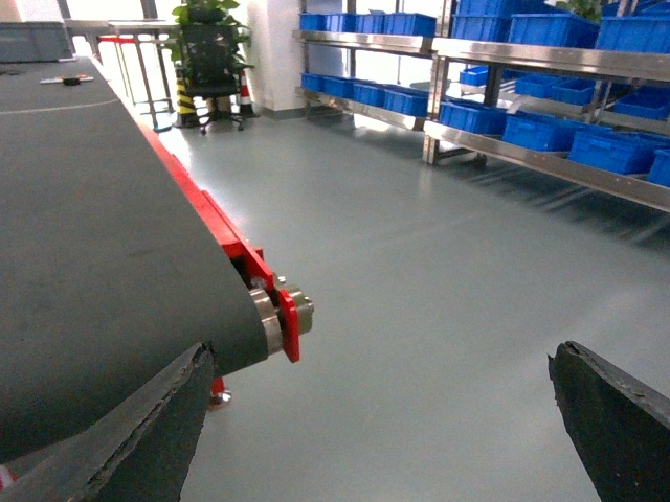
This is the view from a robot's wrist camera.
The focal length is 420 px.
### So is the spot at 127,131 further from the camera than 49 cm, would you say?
Yes

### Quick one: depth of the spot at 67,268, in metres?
The depth is 0.538 m.

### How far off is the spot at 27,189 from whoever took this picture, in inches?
That's 30.6 in.

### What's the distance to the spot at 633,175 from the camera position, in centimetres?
The depth is 215.5 cm.

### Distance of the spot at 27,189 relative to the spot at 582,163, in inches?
97.6 in

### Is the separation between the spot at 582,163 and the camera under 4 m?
Yes

